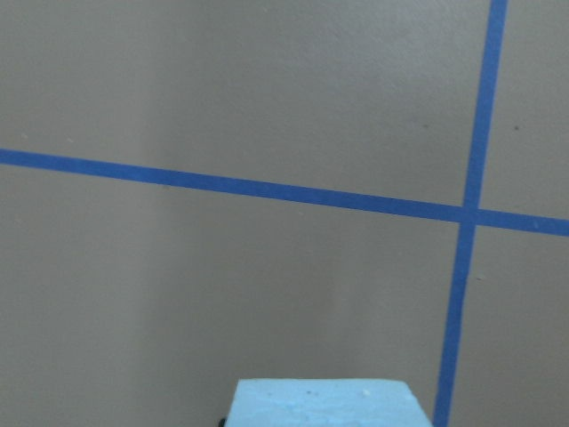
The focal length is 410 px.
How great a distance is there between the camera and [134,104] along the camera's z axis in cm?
26.4

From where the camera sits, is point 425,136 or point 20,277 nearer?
point 425,136

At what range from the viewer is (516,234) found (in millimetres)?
249

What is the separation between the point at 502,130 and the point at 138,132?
0.227 meters

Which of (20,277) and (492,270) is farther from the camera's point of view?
(20,277)

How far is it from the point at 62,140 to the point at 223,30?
5.00 inches

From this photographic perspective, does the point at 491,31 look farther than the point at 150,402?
No

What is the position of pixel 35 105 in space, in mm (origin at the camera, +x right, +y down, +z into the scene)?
(-165, -70, 270)

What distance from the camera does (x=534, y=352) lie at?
251 mm

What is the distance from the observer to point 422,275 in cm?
25.5

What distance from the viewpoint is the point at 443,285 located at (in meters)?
0.254

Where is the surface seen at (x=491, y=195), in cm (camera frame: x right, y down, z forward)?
(12.6, -1.0, 24.9)

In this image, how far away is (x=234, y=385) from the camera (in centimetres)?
26.7

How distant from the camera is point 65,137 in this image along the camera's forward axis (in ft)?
0.882

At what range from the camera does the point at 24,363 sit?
279mm

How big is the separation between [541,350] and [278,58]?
242 millimetres

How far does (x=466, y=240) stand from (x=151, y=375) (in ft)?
0.723

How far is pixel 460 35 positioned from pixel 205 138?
6.59 inches

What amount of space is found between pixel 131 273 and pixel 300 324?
0.116 m

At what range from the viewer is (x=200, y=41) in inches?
10.16

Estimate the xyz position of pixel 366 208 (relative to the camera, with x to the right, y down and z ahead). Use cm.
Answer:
(5.1, -0.2, 25.5)
